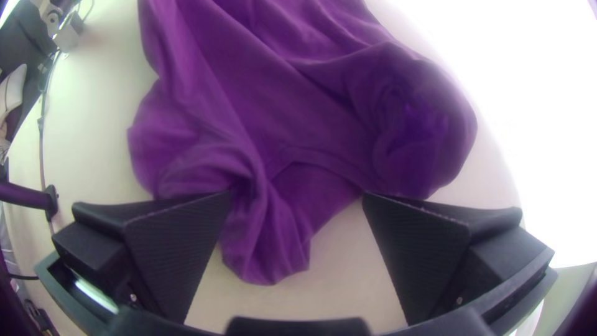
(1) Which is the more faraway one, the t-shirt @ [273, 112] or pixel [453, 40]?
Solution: pixel [453, 40]
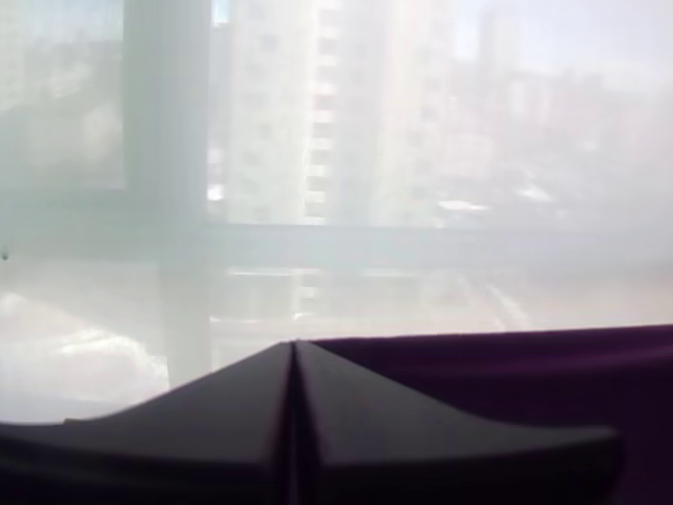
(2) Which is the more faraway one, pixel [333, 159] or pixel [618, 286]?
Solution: pixel [618, 286]
